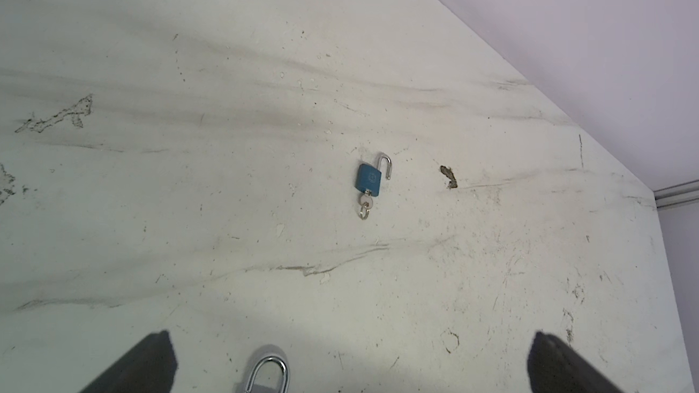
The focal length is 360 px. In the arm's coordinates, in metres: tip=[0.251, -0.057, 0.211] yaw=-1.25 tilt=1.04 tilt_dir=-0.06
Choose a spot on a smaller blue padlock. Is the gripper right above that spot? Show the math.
Smaller blue padlock: at (370, 179)
Going straight down, the gripper lands at: (193, 352)
Gap right in the image ~ 0.137 m
Gap up in the image ~ 0.142 m
Image right, in the arm's axes = (cos(yaw), sin(yaw)) = (cos(-1.25), sin(-1.25)) = (0.315, -0.949)
Image up, in the arm's axes = (-sin(yaw), cos(yaw)) = (0.949, 0.315)
Move = gap right * image right + gap up * image up = 0.137 * (0.315, -0.949) + 0.142 * (0.949, 0.315) = (0.178, -0.085) m
Goal = tip + move = (0.251, -0.057) + (0.178, -0.085) = (0.429, -0.142) m
Length of the move = sqrt(0.178**2 + (-0.085)**2) = 0.197 m
Lined up (within 0.02 m)? 0.197 >= 0.02, so no
